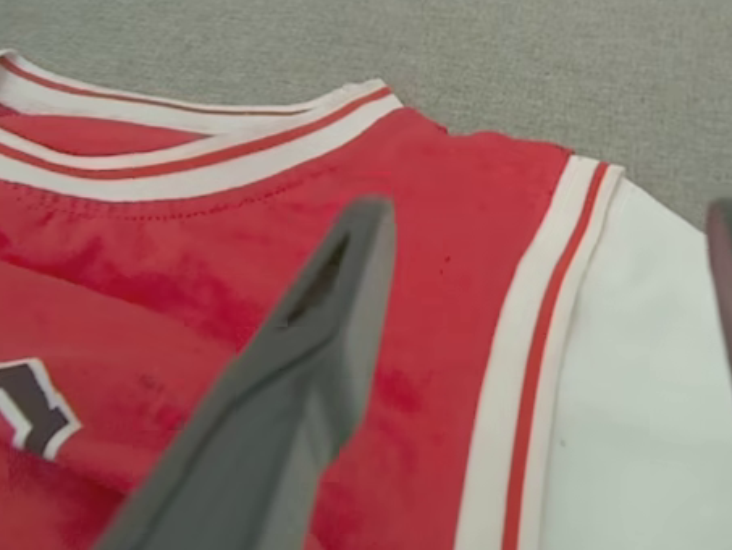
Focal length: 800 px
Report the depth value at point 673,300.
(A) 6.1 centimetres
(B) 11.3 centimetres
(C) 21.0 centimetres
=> C
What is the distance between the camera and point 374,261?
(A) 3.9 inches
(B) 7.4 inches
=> A
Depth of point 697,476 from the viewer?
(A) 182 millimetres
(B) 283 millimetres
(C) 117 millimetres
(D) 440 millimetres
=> A
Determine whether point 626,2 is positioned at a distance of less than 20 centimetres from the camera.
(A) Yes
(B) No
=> B
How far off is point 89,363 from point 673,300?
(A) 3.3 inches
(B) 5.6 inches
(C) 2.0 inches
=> B
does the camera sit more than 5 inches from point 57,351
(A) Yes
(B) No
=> A
